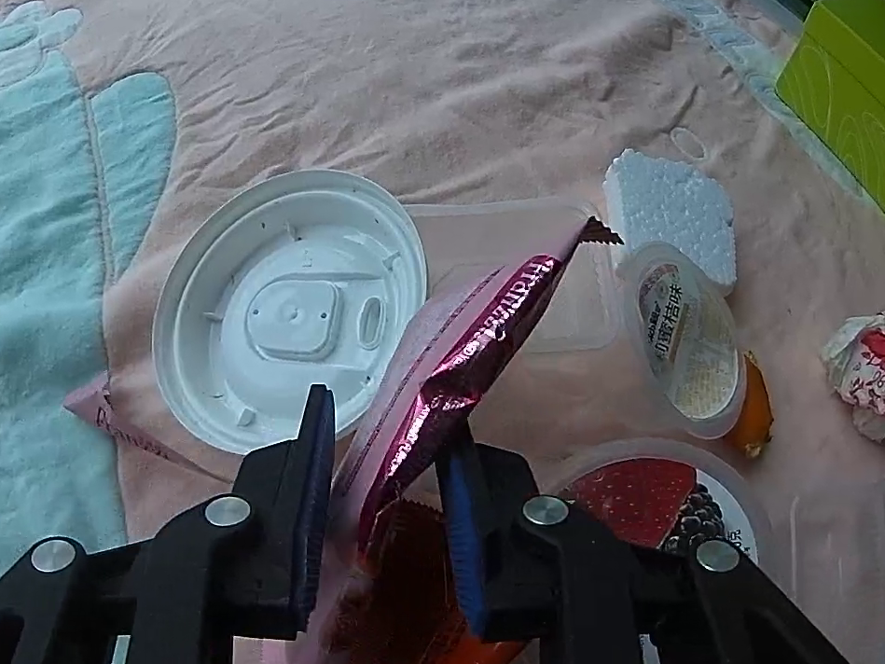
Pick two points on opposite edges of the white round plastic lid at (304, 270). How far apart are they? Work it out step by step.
True span ≈ 9.7 cm
Edge pixels: (214, 446), (354, 175)
Span in pixels = √((354 - 214)² + (446 - 175)²) = 305 px
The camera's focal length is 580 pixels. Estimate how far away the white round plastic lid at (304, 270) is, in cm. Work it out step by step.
Distance from the camera = focal length · true span / span in pixels = 580 · 9.7 / 305 = 18.4 cm
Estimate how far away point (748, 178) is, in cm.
27.9
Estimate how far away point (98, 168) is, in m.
0.236
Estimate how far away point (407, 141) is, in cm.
25.9
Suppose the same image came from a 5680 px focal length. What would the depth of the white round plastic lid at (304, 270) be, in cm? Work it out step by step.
Distance from the camera = focal length · true span / span in pixels = 5680 · 9.7 / 305 = 180.6 cm
